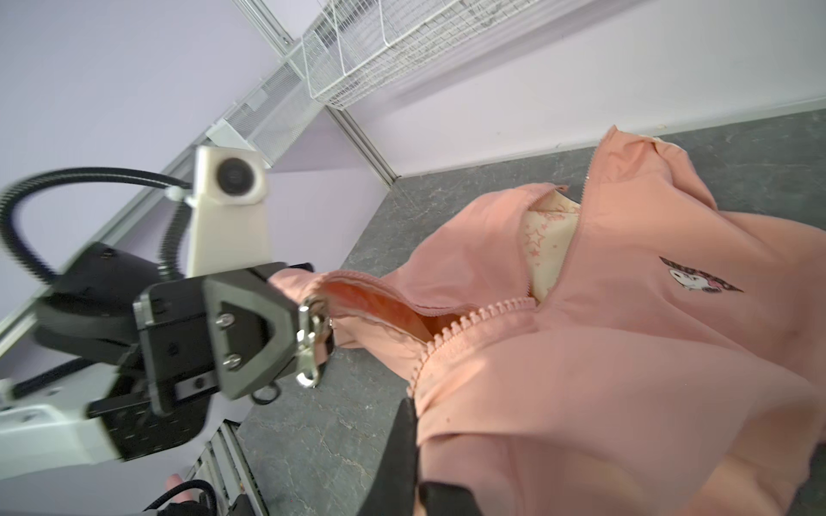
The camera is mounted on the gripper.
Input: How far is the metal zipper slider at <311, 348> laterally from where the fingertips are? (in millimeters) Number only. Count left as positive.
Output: 43
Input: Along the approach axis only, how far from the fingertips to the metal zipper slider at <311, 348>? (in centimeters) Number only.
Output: 3
